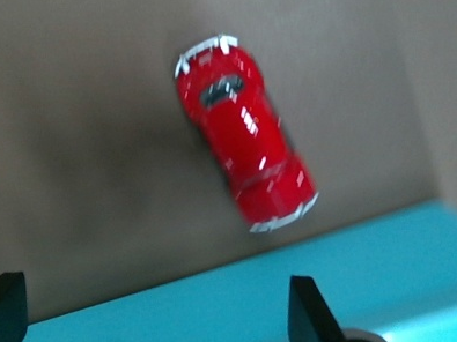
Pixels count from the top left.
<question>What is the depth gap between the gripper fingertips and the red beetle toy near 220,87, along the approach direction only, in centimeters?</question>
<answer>roughly 7.5 centimeters</answer>
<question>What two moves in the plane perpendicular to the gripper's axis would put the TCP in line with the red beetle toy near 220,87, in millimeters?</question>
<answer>right: 26 millimeters, up: 71 millimeters</answer>
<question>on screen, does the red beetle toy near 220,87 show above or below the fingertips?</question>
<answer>above</answer>
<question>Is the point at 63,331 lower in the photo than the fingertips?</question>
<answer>yes</answer>
